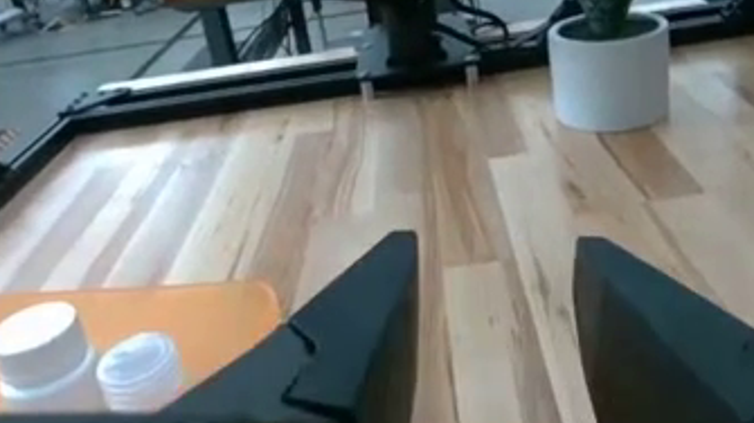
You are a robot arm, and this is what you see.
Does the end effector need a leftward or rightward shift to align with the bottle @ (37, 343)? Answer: left
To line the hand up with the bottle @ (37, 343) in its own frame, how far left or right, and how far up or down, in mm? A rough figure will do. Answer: 183 left, then 129 down
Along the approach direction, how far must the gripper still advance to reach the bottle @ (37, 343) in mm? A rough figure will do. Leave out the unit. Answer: 166
